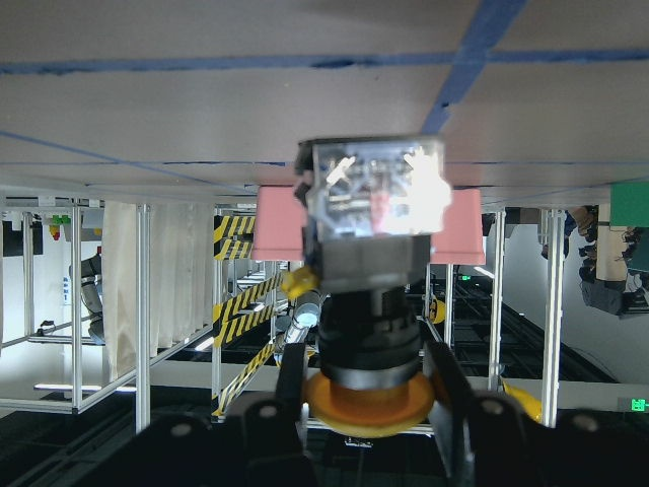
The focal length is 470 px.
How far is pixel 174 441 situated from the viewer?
3.79 inches

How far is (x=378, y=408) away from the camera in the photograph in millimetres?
127

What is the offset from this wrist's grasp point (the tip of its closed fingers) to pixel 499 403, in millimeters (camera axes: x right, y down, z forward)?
(27, -2, -51)

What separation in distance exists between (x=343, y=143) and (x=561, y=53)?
64 millimetres

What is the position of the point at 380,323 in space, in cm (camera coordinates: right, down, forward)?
(1.2, 2.1, 12.2)

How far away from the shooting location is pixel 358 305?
12.3 centimetres

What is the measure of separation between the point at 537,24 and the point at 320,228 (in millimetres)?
66

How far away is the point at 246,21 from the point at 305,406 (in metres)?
0.094

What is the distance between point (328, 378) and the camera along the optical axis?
13.0 cm

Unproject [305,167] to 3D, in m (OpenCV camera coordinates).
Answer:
(-0.007, -0.018, 0.115)

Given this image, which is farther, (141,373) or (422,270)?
(141,373)

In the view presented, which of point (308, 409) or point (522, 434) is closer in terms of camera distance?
point (522, 434)

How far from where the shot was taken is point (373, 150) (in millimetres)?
111

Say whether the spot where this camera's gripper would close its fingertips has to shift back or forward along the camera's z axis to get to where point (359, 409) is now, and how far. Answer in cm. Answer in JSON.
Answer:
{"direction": "back", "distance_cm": 3.2}

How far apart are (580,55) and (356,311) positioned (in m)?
0.089

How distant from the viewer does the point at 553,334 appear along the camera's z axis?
128.5 centimetres

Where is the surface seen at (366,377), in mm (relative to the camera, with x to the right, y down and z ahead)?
(9, 35, 122)

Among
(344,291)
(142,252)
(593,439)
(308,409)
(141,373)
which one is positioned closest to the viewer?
(593,439)

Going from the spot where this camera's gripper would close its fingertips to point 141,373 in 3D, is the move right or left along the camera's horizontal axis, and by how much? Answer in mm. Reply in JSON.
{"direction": "left", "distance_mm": 570}

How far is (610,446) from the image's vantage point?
92 mm

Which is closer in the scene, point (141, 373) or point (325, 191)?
point (325, 191)

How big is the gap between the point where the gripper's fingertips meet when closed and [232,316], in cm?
186.1

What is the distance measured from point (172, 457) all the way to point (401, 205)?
73 mm

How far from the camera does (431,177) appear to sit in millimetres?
114

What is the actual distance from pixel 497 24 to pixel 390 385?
9.0cm

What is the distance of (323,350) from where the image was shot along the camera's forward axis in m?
0.129

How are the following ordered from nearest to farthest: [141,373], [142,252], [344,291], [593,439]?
[593,439] < [344,291] < [142,252] < [141,373]
